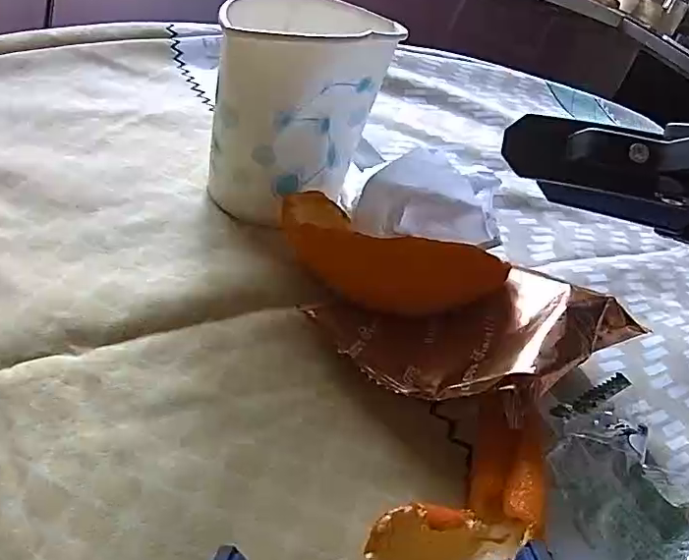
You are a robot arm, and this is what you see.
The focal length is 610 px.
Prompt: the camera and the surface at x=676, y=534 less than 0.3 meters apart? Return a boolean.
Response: true

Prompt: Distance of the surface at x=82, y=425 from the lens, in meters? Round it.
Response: 0.13 meters

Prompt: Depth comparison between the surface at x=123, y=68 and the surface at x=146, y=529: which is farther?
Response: the surface at x=123, y=68

